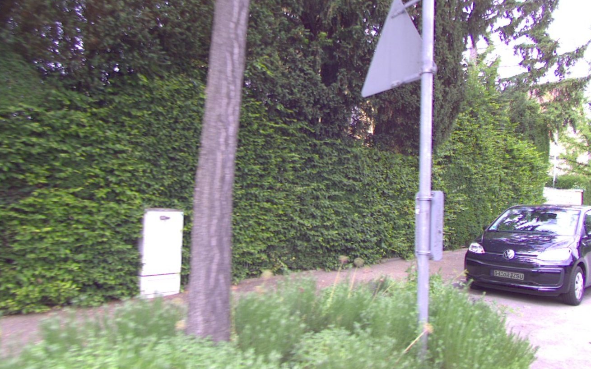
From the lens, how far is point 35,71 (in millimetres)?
4749

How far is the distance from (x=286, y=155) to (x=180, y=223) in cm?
221

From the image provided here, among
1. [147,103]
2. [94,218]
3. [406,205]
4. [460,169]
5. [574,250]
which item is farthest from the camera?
[460,169]

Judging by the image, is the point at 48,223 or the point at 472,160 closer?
the point at 48,223

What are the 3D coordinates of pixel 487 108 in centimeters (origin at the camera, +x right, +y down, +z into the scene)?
(529, -201, 1300)

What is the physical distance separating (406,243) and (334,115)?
3.55 m

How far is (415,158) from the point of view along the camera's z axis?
33.3 feet

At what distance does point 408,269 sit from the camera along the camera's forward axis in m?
8.69

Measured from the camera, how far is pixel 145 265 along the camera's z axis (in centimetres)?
562

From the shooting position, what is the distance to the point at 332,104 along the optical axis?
25.8ft

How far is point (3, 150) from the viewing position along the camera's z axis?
4.40 metres

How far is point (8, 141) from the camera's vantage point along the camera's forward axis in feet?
14.8

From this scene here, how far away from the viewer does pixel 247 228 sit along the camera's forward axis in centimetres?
701

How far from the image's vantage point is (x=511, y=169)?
542 inches

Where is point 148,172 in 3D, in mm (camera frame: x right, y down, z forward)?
(-1919, -152, 5708)

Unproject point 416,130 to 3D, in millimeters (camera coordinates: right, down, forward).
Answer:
(2521, -1093, 9666)

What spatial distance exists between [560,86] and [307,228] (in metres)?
12.8

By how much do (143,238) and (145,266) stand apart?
356mm

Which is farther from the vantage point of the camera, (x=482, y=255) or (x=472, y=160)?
(x=472, y=160)

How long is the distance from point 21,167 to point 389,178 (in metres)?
6.85

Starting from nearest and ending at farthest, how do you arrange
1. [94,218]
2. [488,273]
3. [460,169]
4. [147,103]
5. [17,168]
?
[17,168] → [94,218] → [147,103] → [488,273] → [460,169]

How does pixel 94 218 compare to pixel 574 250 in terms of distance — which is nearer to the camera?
pixel 94 218

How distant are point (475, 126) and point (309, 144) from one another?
653 cm
